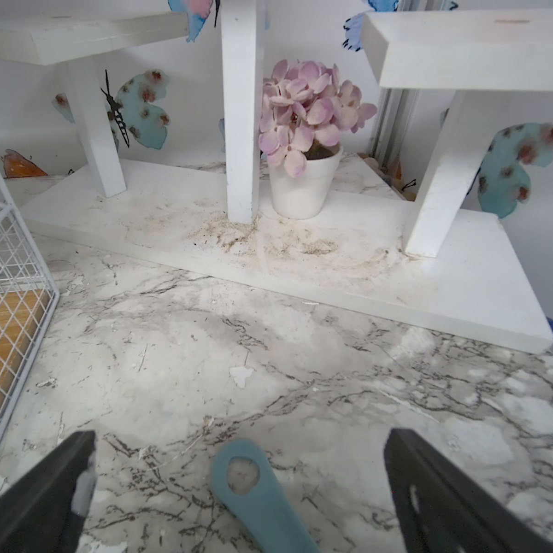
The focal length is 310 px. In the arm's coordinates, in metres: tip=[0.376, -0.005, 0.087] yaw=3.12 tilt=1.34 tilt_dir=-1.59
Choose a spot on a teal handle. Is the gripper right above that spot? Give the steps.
Teal handle: pixel (253, 494)
Going straight down, the gripper lands at: (236, 529)
Offset right in the image ~ 0.009 m
Offset up in the image ~ 0.012 m
Image right, in the arm's axes = (cos(yaw), sin(yaw)) = (cos(3.12), sin(3.12)) = (-1.000, 0.022)
Image up, in the arm's axes = (-sin(yaw), cos(yaw)) = (-0.022, -1.000)
Move = offset right * image right + offset up * image up = 0.009 * (-1.000, 0.022) + 0.012 * (-0.022, -1.000) = (-0.009, -0.012) m
Target = tip + move = (0.376, -0.005) + (-0.009, -0.012) = (0.367, -0.017) m
Distance to move = sqrt((-0.009)**2 + (-0.012)**2) = 0.015 m
Lined up (within 0.02 m)? 0.015 < 0.02, so yes
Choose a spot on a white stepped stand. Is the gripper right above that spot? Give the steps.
White stepped stand: pixel (340, 268)
Going straight down, the gripper lands at: (236, 529)
Offset right in the image ~ 0.085 m
Offset up in the image ~ 0.159 m
Image right, in the arm's axes = (cos(yaw), sin(yaw)) = (cos(3.12), sin(3.12)) = (-1.000, 0.022)
Image up, in the arm's axes = (-sin(yaw), cos(yaw)) = (-0.022, -1.000)
Move = offset right * image right + offset up * image up = 0.085 * (-1.000, 0.022) + 0.159 * (-0.022, -1.000) = (-0.088, -0.157) m
Target = tip + move = (0.376, -0.005) + (-0.088, -0.157) = (0.288, -0.162) m
Distance to move = sqrt((-0.088)**2 + (-0.157)**2) = 0.180 m
Lined up (within 0.02 m)? 0.180 >= 0.02, so no
